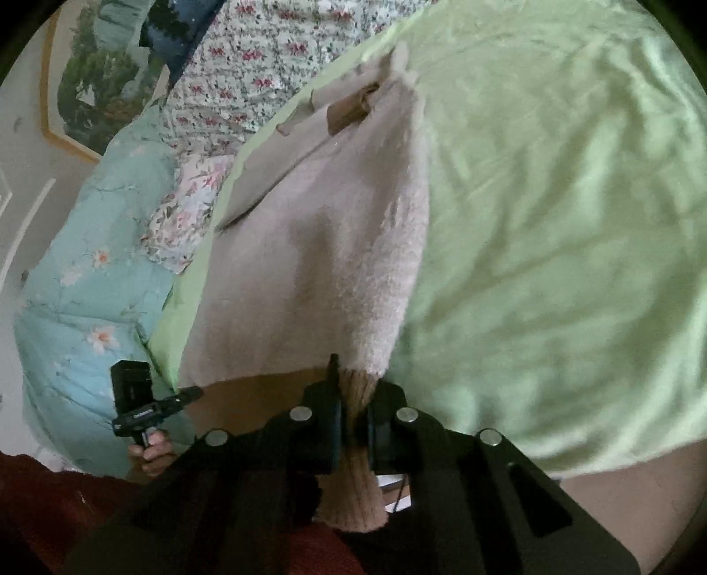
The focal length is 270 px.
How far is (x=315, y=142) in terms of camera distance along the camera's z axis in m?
0.348

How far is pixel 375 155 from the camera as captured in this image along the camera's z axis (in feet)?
0.694

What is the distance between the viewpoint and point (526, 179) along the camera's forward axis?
9.7 cm

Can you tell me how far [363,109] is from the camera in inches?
11.35

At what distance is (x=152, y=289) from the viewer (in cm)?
72.4

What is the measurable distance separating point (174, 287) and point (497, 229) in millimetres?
911

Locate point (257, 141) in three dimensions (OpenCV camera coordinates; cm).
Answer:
(-26.5, -41.8, 65.5)

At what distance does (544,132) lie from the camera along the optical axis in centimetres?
9.6

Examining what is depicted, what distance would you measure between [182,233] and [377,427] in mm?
903

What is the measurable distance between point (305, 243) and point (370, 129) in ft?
0.458

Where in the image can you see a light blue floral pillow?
(89, 288)

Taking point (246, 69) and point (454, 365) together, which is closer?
point (454, 365)

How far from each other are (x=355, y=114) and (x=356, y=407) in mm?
338

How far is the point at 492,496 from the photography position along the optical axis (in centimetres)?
4.5

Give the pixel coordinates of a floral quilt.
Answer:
(248, 58)

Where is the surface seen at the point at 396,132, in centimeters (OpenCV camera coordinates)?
(3.8, -13.1, 19.7)

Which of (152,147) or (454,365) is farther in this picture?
(152,147)

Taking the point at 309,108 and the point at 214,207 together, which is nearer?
the point at 309,108

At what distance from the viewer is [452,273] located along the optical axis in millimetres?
108

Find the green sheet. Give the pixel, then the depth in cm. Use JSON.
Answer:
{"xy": [552, 220], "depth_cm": 8.2}
